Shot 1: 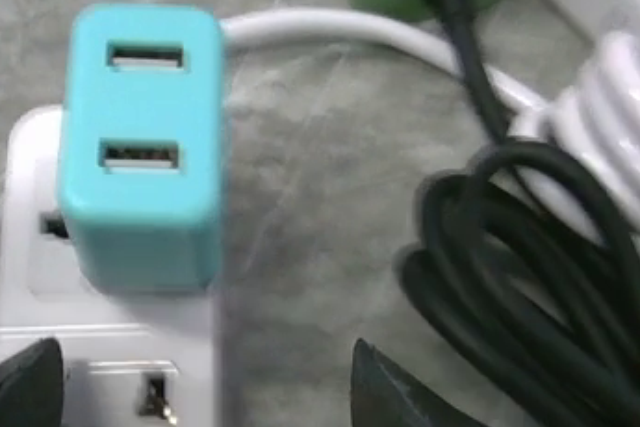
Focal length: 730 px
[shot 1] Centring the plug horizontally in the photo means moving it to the right.
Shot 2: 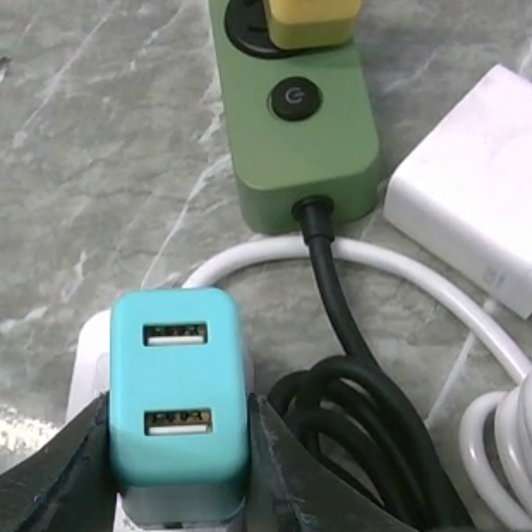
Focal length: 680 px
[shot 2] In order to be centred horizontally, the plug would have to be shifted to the right.
